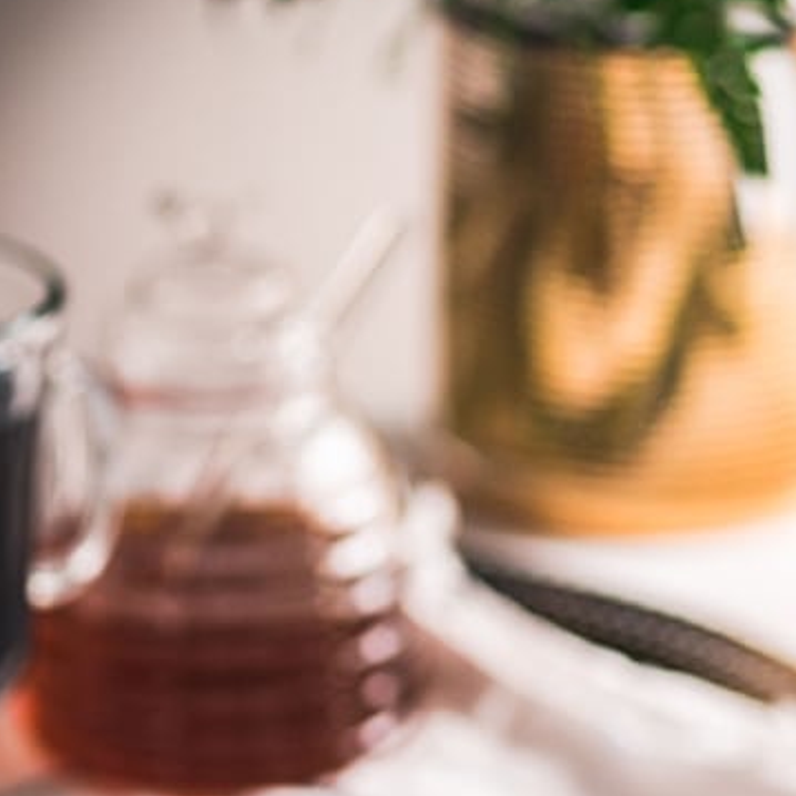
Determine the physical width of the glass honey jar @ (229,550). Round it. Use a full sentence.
Width-wise, the glass honey jar @ (229,550) comes in at 0.1 meters.
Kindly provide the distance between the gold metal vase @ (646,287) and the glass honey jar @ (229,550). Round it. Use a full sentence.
distance from the gold metal vase @ (646,287) to the glass honey jar @ (229,550) is roughly 0.2 meters
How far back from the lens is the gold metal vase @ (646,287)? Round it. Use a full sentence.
The image puts the gold metal vase @ (646,287) at a depth of 1.3 meters.
